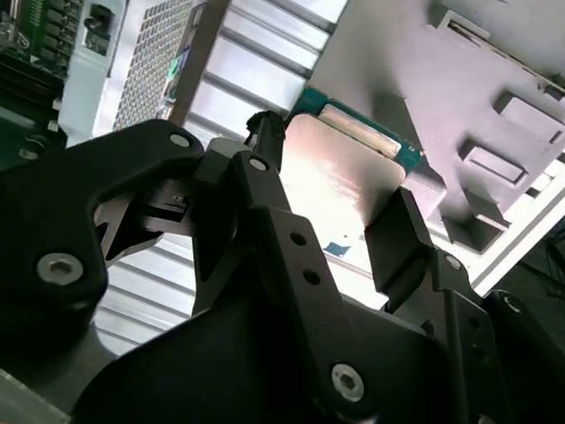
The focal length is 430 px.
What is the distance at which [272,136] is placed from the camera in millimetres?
137

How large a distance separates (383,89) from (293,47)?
0.079 metres

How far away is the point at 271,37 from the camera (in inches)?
13.16

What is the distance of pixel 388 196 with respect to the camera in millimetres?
154

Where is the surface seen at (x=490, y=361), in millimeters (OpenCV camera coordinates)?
(41, 30, 84)

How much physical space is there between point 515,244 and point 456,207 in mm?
82

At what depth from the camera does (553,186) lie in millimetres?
380

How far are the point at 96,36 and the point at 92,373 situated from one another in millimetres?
159

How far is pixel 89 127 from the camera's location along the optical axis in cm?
20.3

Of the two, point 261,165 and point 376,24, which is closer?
point 261,165

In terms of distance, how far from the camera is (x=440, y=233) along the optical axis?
1.372 feet

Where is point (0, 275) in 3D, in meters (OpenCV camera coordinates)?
(-0.039, 0.009, 0.061)

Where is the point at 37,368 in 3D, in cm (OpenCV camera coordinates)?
(-3.4, 2.2, 6.2)

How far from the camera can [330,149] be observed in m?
0.148

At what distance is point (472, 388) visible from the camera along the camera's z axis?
2.96 inches

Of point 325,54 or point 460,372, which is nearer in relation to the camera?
point 460,372

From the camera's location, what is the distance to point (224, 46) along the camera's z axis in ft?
1.119

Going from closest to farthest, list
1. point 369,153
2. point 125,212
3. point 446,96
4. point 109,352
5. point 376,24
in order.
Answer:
point 109,352 < point 125,212 < point 369,153 < point 376,24 < point 446,96

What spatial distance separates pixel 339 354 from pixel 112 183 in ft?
0.176

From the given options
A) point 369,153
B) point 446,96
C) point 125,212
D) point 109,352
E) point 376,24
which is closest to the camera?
point 109,352

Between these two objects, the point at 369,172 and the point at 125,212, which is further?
the point at 369,172

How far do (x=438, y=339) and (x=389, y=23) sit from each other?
28.3 centimetres
